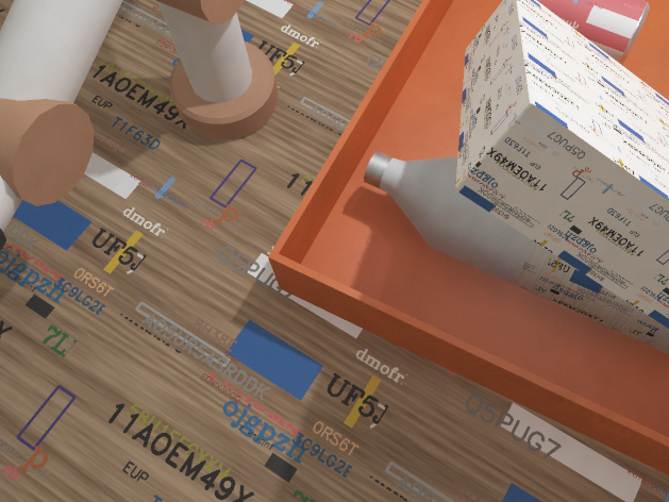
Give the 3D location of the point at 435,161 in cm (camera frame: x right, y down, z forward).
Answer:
(8.7, -7.7, 55.4)

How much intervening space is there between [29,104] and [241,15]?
32.5cm

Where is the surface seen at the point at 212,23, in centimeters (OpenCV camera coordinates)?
(-9.9, -18.6, 54.1)

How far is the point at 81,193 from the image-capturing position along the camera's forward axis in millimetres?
642

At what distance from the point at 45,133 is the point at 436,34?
41.4 cm

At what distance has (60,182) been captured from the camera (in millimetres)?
498

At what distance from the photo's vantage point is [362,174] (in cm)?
63.2

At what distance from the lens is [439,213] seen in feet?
1.736

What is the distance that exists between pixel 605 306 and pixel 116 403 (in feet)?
1.344

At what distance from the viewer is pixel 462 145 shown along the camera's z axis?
356 mm

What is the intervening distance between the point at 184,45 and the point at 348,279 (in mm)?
245

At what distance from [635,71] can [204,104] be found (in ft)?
1.451

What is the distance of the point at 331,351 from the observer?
22.41 inches

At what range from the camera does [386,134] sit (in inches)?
25.54

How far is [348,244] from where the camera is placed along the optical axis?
0.605 m

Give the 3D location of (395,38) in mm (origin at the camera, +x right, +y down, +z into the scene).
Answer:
(65, -228, 699)

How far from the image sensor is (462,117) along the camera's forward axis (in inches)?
15.25
